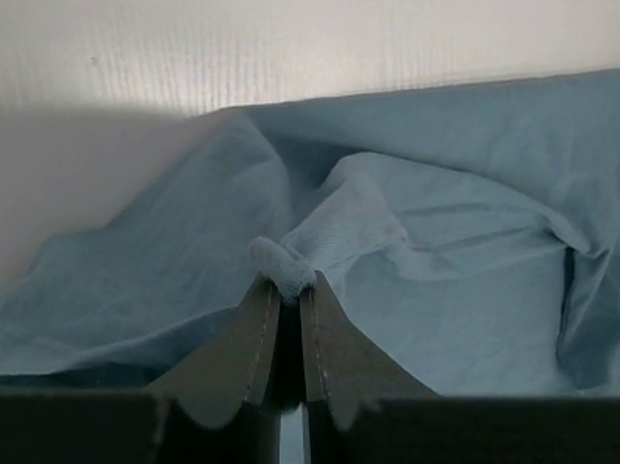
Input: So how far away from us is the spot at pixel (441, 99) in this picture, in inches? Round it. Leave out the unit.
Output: 13
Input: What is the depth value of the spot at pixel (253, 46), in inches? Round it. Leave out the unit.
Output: 11
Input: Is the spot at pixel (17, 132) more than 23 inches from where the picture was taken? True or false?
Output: false
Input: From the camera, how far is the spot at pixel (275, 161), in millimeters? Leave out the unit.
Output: 298
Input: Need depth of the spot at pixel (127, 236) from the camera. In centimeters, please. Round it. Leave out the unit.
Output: 28
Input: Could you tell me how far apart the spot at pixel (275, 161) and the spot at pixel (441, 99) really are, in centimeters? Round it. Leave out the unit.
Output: 11
